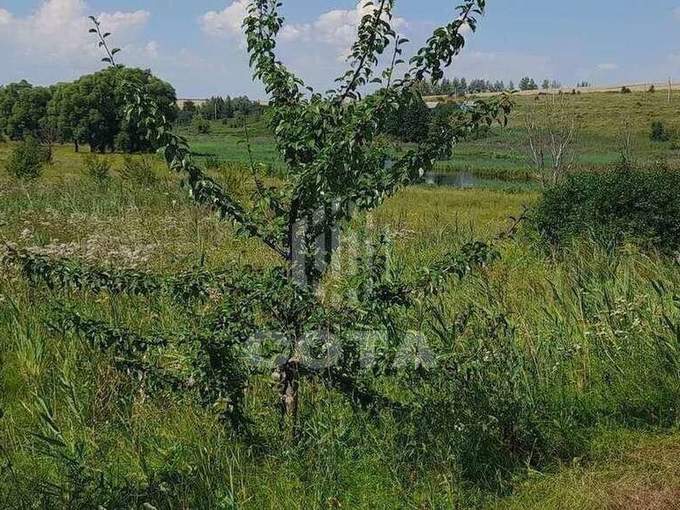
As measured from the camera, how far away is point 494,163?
5733 centimetres

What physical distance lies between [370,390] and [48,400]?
207 cm

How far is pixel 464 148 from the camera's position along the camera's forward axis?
74.5 m

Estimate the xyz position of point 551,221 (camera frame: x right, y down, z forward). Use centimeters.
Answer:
(318, -50, 974)

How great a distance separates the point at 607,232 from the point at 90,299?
6.65 meters

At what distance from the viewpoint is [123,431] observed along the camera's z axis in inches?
134

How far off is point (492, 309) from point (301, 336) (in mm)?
2044

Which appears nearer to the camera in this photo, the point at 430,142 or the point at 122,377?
the point at 430,142

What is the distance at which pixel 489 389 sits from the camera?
11.4 ft

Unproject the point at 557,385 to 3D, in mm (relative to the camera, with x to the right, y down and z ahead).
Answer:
(1267, 757, 3767)

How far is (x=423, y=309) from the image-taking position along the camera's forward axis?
4689mm

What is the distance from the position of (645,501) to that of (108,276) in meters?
2.69

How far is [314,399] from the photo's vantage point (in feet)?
12.0

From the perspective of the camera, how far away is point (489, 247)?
3.24m

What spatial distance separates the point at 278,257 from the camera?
7694 mm

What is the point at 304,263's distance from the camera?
3.19 metres

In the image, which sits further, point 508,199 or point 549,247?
point 508,199

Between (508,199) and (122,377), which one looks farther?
(508,199)

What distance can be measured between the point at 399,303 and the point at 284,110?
43.0 inches

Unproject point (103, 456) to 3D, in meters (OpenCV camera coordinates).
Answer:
(-1.20, 1.02, 3.29)

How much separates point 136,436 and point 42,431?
59cm

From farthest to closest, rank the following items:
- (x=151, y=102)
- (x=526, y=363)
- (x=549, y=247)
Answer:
(x=549, y=247) > (x=526, y=363) > (x=151, y=102)

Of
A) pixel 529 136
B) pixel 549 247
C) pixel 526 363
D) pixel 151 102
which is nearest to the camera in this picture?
pixel 151 102
